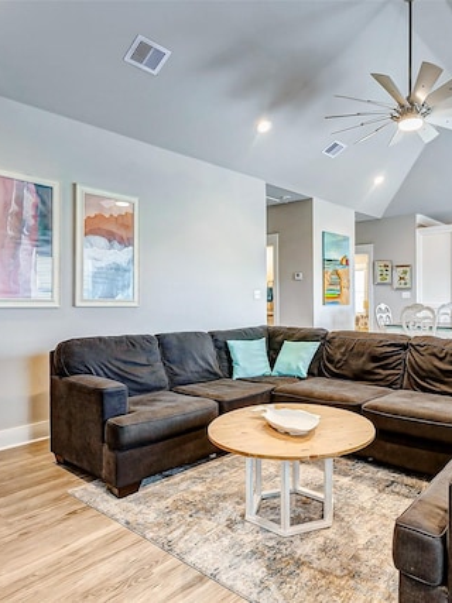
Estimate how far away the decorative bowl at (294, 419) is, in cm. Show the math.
Opposite edges: (261, 415), (319, 423)
Real size ≈ 31.4 cm
Apparent size = √((319 − 261)² + (423 − 415)²) = 59 px
Focal length ≈ 420 px
Depth = focal length × real size ÷ apparent size = 420 × 31.4 ÷ 59 = 223.5 cm
